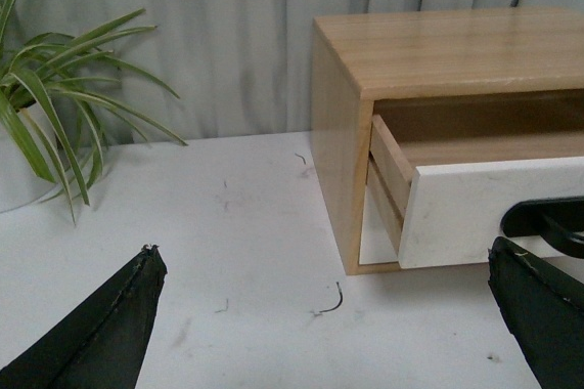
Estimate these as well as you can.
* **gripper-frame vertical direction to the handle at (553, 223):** down
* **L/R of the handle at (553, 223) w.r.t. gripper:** right
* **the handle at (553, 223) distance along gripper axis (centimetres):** 11.5
